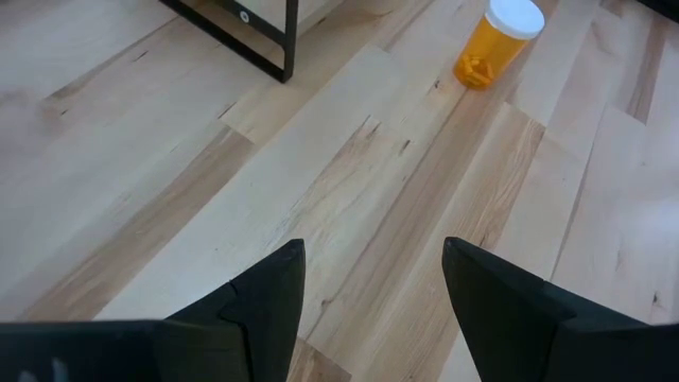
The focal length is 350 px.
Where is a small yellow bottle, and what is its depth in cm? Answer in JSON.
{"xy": [512, 20], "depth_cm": 25.2}
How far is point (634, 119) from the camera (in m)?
0.334
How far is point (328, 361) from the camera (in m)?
0.191
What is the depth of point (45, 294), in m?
0.179
